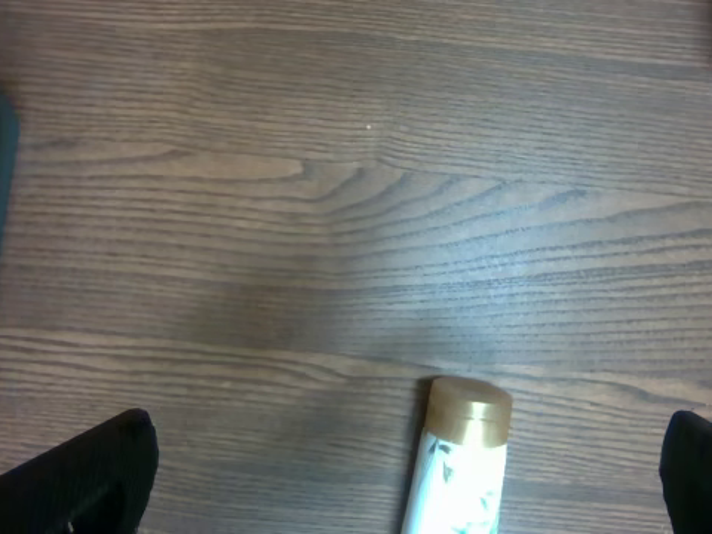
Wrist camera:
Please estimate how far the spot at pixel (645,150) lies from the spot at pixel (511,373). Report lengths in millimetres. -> 173mm
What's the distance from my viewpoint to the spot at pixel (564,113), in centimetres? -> 30.8cm
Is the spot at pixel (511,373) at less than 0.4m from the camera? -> yes
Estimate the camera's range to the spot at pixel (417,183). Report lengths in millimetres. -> 311mm
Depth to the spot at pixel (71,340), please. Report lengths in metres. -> 0.318m
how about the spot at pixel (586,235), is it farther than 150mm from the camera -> yes
